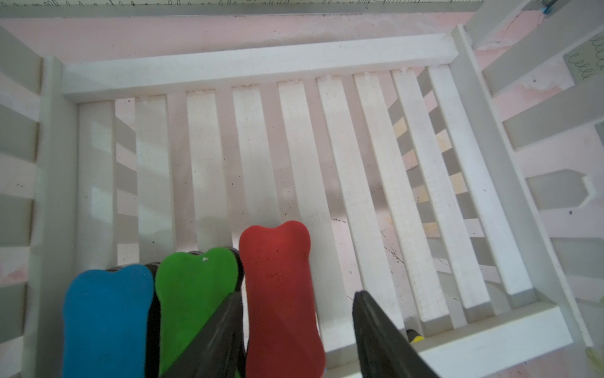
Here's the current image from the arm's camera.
The distance from the camera to the green eraser at pixel (193,294) is 9.9 centimetres.
Of the blue eraser at pixel (108,321) and point (457,128), the one with the larger depth is point (457,128).
Between the red eraser at pixel (281,294) and point (535,197), the distance is 17.1 centimetres.
